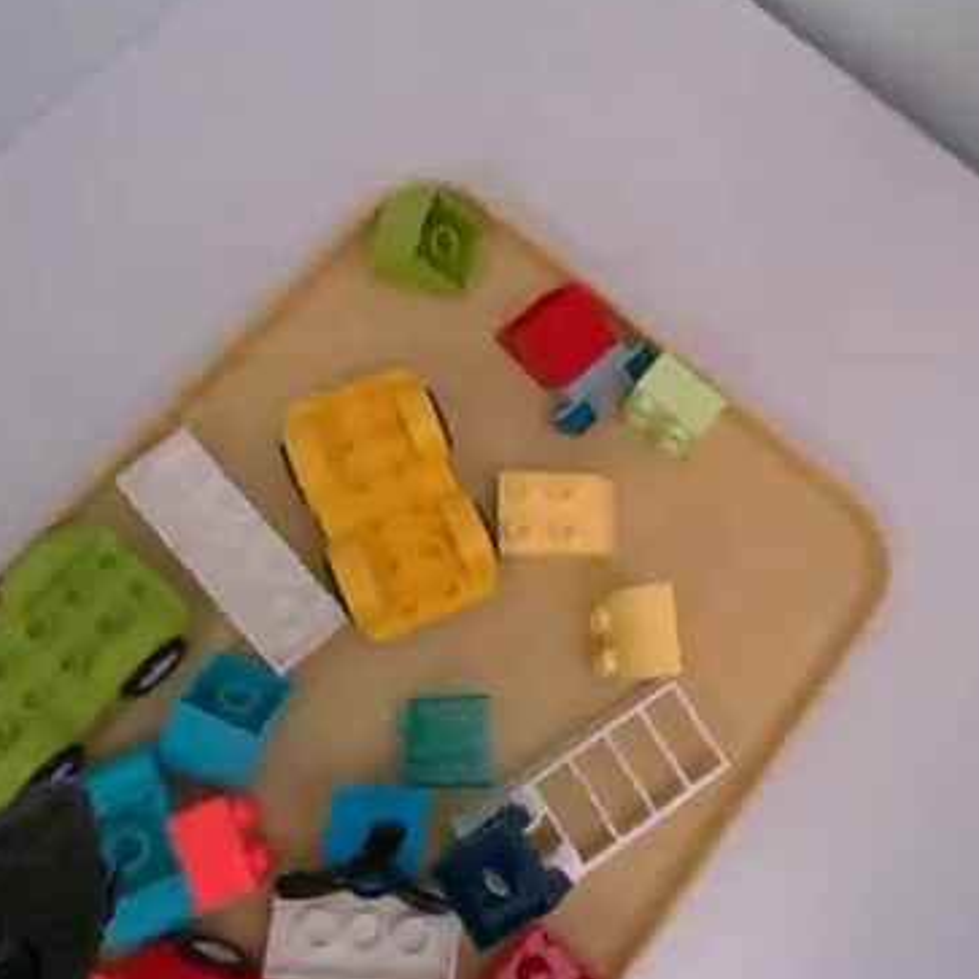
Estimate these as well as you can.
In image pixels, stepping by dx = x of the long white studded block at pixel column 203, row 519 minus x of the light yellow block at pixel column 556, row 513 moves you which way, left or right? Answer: left
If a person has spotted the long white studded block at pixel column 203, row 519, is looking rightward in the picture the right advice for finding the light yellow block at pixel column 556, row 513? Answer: yes
